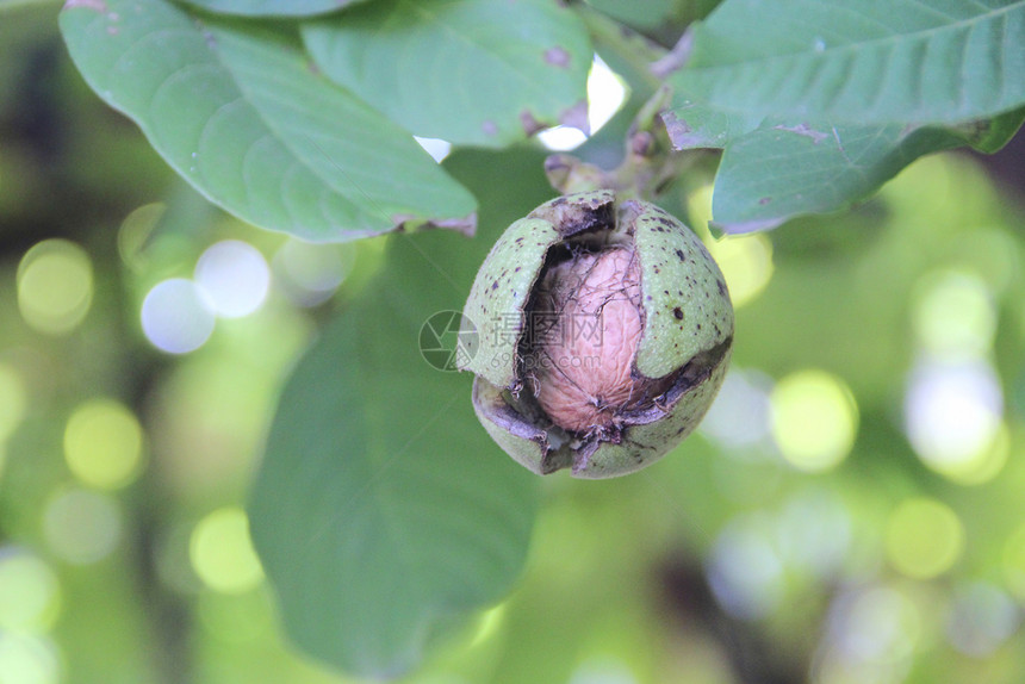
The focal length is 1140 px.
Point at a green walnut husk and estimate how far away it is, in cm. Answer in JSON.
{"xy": [658, 353], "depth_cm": 17.5}
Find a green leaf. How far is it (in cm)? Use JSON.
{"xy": [396, 459], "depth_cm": 26.2}
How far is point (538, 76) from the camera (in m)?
0.20
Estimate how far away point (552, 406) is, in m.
0.19
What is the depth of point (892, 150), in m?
0.18
